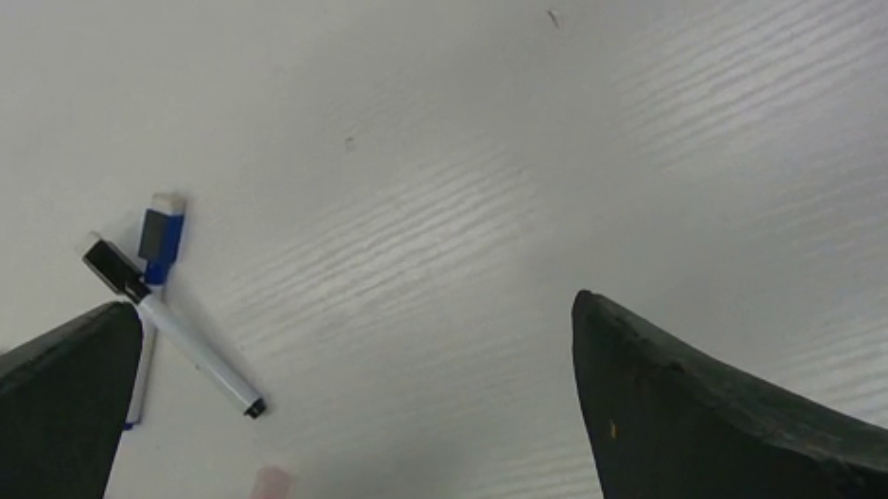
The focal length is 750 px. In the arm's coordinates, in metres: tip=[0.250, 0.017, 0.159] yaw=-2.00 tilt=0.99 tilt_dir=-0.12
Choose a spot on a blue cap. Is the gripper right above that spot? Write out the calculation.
Blue cap: pixel (160, 238)
Spot straight below the gripper: (525, 284)
Offset right in the picture ≈ -0.156 m
Offset up in the picture ≈ 0.020 m
Picture right, in the arm's axes = (cos(yaw), sin(yaw)) = (cos(-2.00), sin(-2.00)) = (-0.416, -0.909)
Picture up, in the arm's axes = (-sin(yaw), cos(yaw)) = (0.909, -0.416)
Move = offset right · picture right + offset up · picture up = -0.156 · (-0.416, -0.909) + 0.020 · (0.909, -0.416) = (0.083, 0.133) m
New position = tip + move = (0.250, 0.017) + (0.083, 0.133) = (0.333, 0.150) m
Distance to move = √(0.083² + 0.133²) = 0.157 m
Lined up (within 0.02 m)? 0.157 ≥ 0.02, so no
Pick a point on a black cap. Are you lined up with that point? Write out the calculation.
Black cap: pixel (114, 262)
Spot straight below the gripper: (525, 284)
Offset right in the picture ≈ -0.178 m
Offset up in the picture ≈ 0.009 m
Picture right, in the arm's axes = (cos(yaw), sin(yaw)) = (cos(-2.00), sin(-2.00)) = (-0.416, -0.909)
Picture up, in the arm's axes = (-sin(yaw), cos(yaw)) = (0.909, -0.416)
Move = offset right · picture right + offset up · picture up = -0.178 · (-0.416, -0.909) + 0.009 · (0.909, -0.416) = (0.082, 0.158) m
New position = tip + move = (0.250, 0.017) + (0.082, 0.158) = (0.332, 0.175) m
Distance to move = √(0.082² + 0.158²) = 0.178 m
Lined up (within 0.02 m)? 0.178 ≥ 0.02, so no
